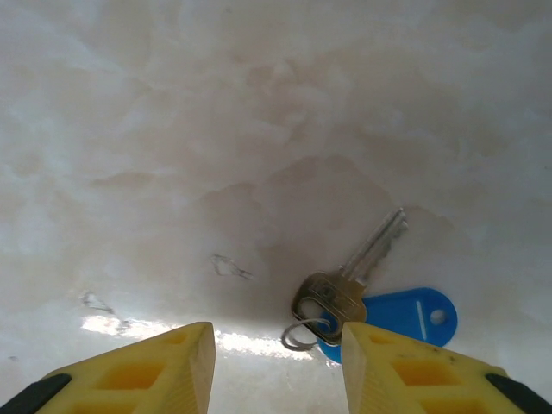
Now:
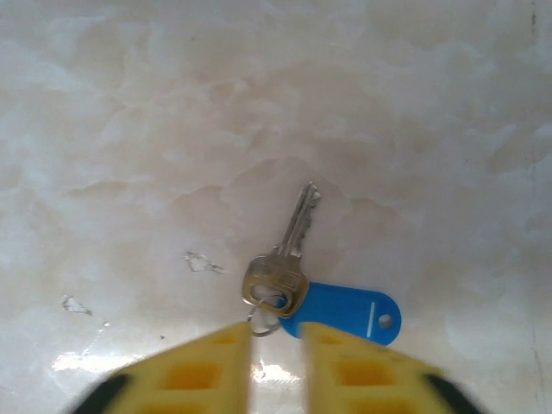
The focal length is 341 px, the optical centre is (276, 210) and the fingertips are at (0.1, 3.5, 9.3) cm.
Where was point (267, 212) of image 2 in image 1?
[304, 216]
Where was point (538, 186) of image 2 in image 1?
out of view
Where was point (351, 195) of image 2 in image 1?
[401, 202]
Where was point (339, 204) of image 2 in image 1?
[386, 212]
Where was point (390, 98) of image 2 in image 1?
[458, 89]
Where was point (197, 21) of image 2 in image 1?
out of view
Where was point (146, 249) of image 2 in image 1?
[169, 248]
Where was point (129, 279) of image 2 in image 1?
[152, 278]
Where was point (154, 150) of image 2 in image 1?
[181, 140]
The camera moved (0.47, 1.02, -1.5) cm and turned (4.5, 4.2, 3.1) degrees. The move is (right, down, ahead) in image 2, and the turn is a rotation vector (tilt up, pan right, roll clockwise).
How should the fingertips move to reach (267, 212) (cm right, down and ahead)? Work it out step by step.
Same point in image 1: (304, 216)
Lens distortion: small
Without the rotation = (304, 216) rotated by (-4.5, -4.2, -3.1) degrees = (280, 242)
Parallax in y = 242 − 212 = 30 px
Pixels from centre = 242 − 210 = 32 px
Depth = (focal length × move down − pixels from centre × move ahead) / parallax = (341 × 1.02 − 32 × (-1.5)) / 30 = (347.82 − (-48)) / 30 = 395.82 / 30 = 13.2 cm
Right of the camera = (x − centre x) × depth / focal length = (267 − 276) × 13.2 / 341 = -0.3 cm
Down from the camera = (y − centre y) × depth / focal length = (212 − 210) × 13.2 / 341 = 0.1 cm
Offset = (right, down, depth) − fingertips = (-0.3, 0.1, 13.2) − (0.1, 3.5, 9.3) = (-0.4, -3.4, 3.9) cm
Between the fingers? no
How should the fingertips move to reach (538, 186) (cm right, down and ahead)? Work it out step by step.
Same point in image 1: out of view, so can't triangulate
Depth by eye ≈ 13.5 cm
Right of the camera ≈ 10.6 cm
Down from the camera ≈ -1.0 cm
Offset = (right, down, depth) − fingertips = (10.6, -1.0, 13.5) − (0.1, 3.5, 9.3) = (10.5, -4.5, 4.2) cm
Between the fingers? no
